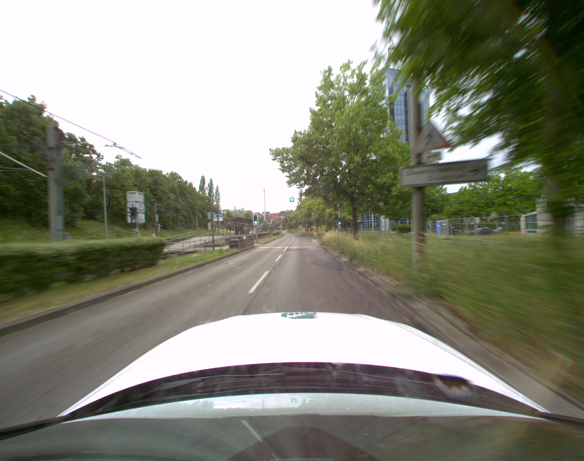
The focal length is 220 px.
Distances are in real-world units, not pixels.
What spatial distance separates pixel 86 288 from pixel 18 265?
132 centimetres

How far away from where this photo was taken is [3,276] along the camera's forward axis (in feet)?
15.4

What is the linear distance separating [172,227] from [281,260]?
5904 cm

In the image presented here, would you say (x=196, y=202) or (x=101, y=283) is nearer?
(x=101, y=283)

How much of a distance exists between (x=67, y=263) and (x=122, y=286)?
63.4 inches

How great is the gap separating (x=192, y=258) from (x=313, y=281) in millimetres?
8342

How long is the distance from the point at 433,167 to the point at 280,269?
6.36 meters

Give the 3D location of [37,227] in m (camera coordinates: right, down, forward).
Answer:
(-31.53, -0.24, 26.61)

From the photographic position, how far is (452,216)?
1764 inches

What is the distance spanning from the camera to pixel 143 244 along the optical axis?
8.67 m

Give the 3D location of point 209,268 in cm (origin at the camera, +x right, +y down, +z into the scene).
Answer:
(-386, 172, 970)

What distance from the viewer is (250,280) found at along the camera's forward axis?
711 cm

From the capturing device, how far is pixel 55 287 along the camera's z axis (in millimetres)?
5934

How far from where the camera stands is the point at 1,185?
2319cm

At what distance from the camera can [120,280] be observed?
6.67m

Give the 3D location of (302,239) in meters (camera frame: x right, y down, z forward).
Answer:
(1.04, 1.67, 37.47)

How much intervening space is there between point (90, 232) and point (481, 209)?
199 ft

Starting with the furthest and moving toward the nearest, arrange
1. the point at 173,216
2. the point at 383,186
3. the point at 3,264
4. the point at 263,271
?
1. the point at 173,216
2. the point at 383,186
3. the point at 263,271
4. the point at 3,264

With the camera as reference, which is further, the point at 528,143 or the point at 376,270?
the point at 376,270

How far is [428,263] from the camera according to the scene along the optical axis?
398 cm

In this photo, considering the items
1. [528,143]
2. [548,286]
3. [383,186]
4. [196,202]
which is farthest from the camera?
[196,202]

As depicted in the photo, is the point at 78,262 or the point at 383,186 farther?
the point at 383,186

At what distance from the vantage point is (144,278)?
701 cm
